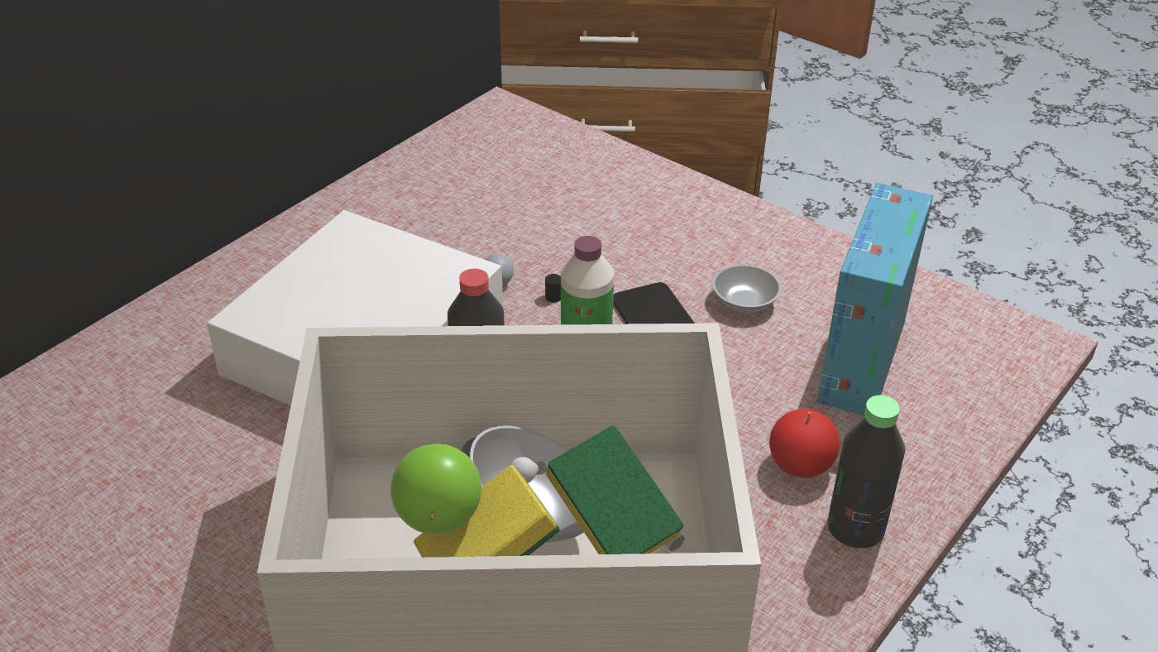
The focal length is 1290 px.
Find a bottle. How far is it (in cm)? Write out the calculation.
Location: (586, 285)
Endpoints: (561, 280), (613, 280)
Apparent span = 613 - 561 = 52 px
True span ≈ 5.8 cm
Depth = focal length × true span / apparent span = 1290 × 5.8 / 52 = 143.9 cm
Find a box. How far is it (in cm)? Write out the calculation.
Location: (873, 297)
Endpoints: (846, 410), (897, 187)
Apparent span = √((897 - 846)² + (410 - 187)²) = 229 px
True span ≈ 25.0 cm
Depth = focal length × true span / apparent span = 1290 × 25.0 / 229 = 140.8 cm
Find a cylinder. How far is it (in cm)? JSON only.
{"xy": [552, 288], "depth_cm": 153.8}
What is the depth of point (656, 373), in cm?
128.4
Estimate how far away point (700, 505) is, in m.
1.302
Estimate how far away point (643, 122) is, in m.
2.714
